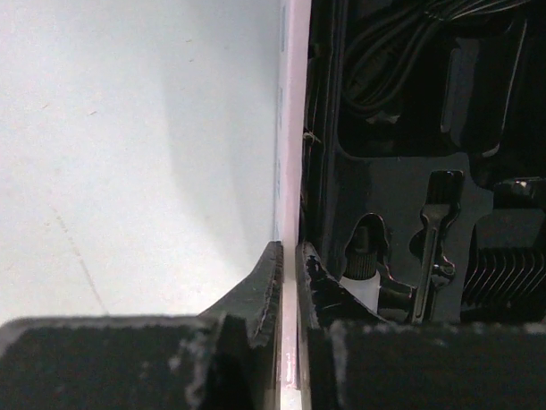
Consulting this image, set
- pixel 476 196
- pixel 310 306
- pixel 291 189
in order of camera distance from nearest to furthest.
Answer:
pixel 310 306 < pixel 291 189 < pixel 476 196

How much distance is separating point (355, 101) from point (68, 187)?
0.136 metres

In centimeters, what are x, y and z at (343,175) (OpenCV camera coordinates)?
(2.8, -1.1, 14.9)

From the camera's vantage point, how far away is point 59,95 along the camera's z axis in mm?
170

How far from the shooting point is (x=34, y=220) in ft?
0.612

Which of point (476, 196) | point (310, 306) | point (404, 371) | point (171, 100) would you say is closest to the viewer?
point (404, 371)

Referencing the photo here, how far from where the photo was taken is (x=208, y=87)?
0.177 m

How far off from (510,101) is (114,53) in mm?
166

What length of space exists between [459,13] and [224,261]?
155mm

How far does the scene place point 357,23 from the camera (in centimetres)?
14.2

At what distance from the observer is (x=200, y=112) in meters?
0.180

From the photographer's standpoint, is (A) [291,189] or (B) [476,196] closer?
(A) [291,189]

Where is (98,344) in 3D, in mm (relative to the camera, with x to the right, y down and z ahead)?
(-15, 12, 33)

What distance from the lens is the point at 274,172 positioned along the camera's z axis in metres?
0.194

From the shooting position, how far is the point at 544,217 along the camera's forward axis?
0.162m

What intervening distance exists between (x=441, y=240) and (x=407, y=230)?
1.6cm

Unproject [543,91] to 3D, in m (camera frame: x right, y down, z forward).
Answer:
(0.110, -0.046, 0.149)

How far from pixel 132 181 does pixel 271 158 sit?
0.220 ft

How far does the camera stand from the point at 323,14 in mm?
141

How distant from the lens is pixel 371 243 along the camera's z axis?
0.158m

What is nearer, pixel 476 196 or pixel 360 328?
pixel 360 328
